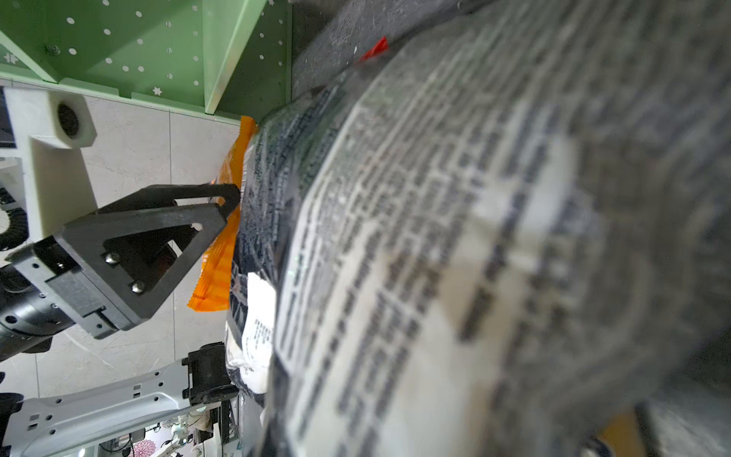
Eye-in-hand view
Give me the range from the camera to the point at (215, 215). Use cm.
I'd say 16.9 centimetres.
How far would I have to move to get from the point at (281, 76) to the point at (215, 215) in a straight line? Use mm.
Around 336 millimetres.
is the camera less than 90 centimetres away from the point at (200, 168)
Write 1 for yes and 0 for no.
1
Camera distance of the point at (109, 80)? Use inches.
About 11.9 inches.
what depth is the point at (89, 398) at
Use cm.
Around 35.8 centimetres.
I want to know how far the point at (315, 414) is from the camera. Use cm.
It's about 6.7 centimetres away.
